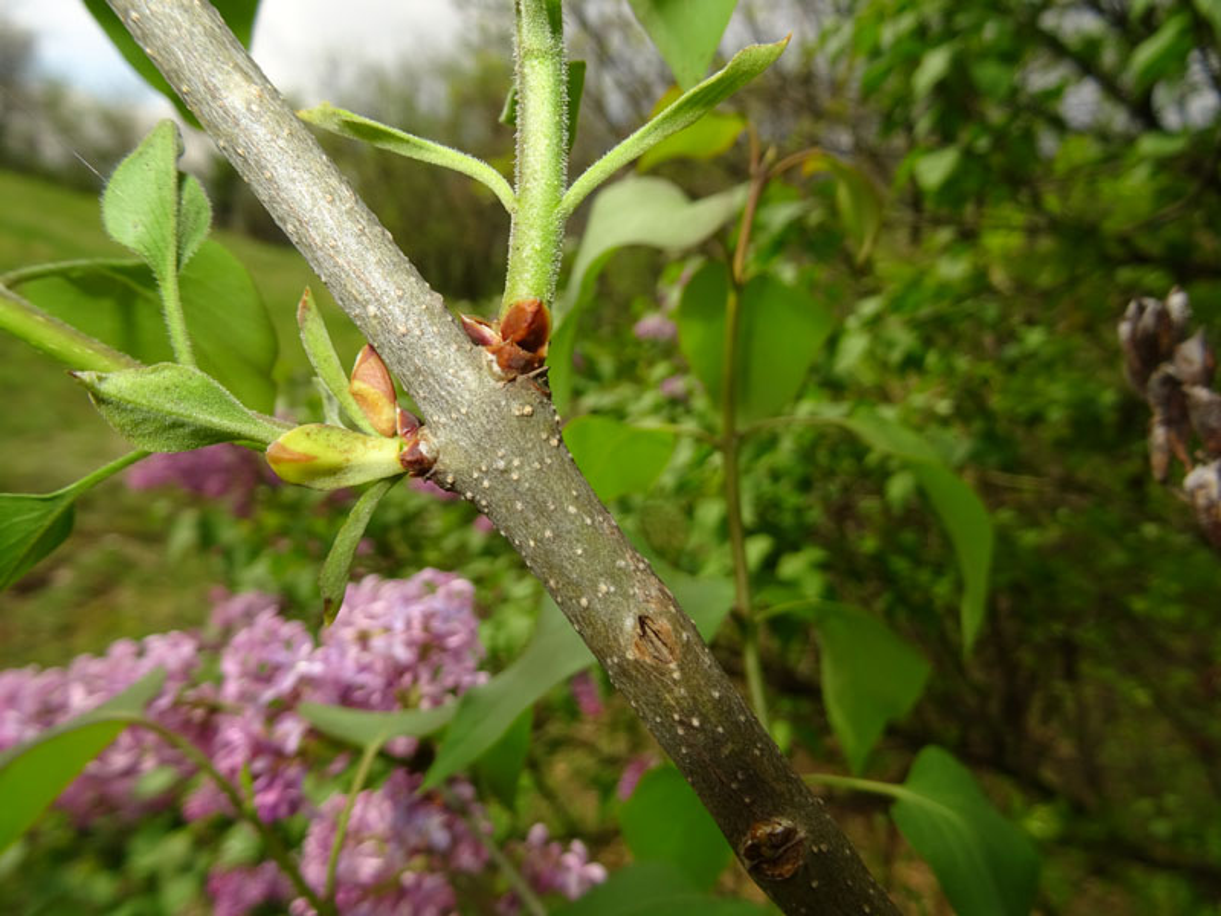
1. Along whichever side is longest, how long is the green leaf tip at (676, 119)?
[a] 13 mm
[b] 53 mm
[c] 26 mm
c
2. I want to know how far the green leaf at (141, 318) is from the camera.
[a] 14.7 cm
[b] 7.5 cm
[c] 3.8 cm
a
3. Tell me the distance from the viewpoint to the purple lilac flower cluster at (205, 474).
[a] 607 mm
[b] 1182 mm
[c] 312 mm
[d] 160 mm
a
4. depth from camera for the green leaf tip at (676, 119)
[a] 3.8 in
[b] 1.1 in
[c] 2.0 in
a
